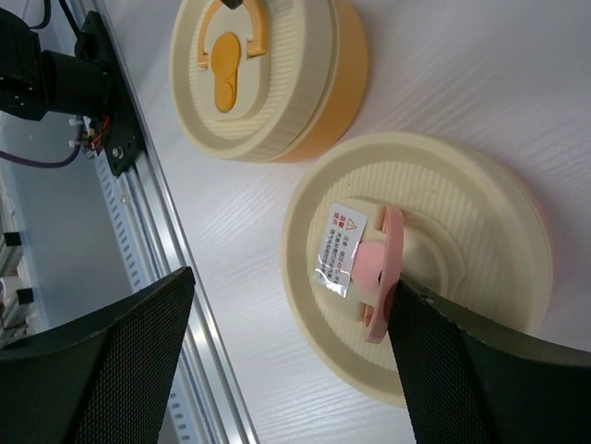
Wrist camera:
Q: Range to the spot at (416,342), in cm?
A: 11.2 centimetres
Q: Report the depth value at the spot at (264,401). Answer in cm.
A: 30.2 centimetres
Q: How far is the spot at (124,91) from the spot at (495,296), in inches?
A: 16.5 inches
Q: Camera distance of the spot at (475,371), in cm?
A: 7.7 centimetres
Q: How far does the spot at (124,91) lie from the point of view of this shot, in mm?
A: 403 millimetres
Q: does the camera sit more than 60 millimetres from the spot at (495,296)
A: Yes
